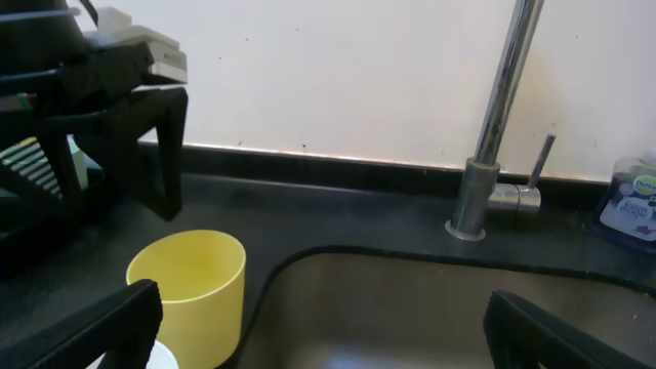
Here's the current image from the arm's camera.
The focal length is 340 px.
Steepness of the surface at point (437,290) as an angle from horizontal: 4 degrees
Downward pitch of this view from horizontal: 28 degrees
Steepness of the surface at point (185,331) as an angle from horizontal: 87 degrees
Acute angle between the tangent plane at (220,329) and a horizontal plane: 85 degrees
